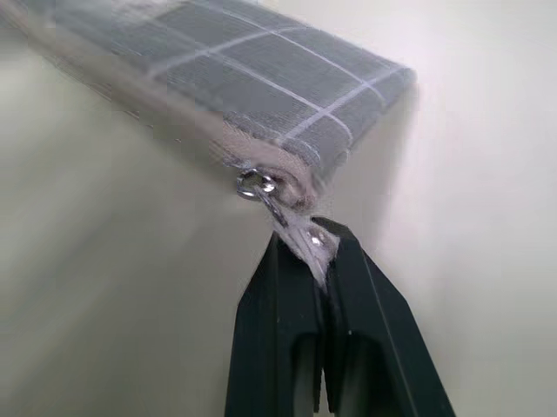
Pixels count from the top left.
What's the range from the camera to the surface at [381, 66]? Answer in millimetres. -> around 159 mm
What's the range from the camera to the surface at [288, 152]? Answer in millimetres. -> around 83 mm
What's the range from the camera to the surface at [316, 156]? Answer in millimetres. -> around 88 mm
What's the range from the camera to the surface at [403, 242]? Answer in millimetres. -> around 129 mm
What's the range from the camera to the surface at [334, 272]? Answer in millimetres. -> around 66 mm
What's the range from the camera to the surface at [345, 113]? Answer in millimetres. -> around 116 mm
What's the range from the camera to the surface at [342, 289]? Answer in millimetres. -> around 63 mm
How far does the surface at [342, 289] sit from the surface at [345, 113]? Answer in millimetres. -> around 72 mm
